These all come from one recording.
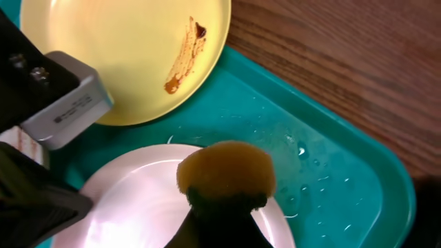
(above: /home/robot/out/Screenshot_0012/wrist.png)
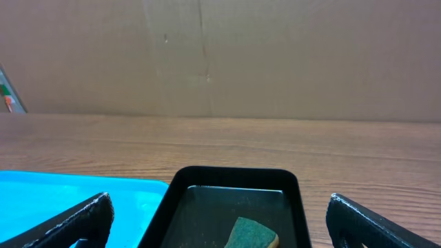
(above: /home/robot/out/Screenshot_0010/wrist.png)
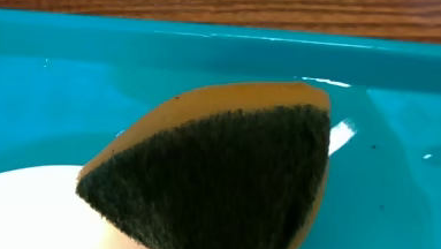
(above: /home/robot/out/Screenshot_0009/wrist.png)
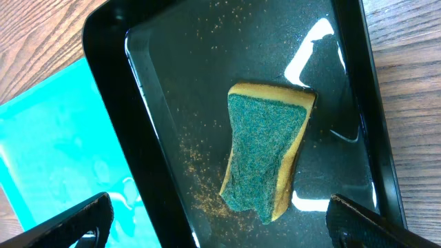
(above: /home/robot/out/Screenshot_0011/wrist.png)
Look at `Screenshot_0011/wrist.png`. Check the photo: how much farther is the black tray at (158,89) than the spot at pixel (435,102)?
About 8.0 centimetres.
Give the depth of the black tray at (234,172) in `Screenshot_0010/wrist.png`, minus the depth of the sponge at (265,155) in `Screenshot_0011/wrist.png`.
21.3 centimetres.
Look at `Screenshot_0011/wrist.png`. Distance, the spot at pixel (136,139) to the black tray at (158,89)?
About 4.9 centimetres.
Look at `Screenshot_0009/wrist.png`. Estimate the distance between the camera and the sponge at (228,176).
About 7.1 centimetres.
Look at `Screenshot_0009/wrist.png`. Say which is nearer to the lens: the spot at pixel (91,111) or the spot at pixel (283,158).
The spot at pixel (283,158).
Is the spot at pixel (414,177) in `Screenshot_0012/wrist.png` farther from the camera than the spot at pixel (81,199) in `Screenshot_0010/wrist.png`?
No.
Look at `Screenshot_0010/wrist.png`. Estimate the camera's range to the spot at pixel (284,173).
About 34.1 centimetres.
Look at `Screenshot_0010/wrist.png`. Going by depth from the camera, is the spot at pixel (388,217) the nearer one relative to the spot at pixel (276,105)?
Yes.
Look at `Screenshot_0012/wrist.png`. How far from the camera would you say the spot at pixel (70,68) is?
About 11.5 centimetres.
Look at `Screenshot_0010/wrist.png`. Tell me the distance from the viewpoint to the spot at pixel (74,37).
About 65.3 centimetres.
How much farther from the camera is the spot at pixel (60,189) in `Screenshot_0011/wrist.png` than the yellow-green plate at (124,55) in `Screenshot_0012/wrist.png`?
14.0 centimetres.
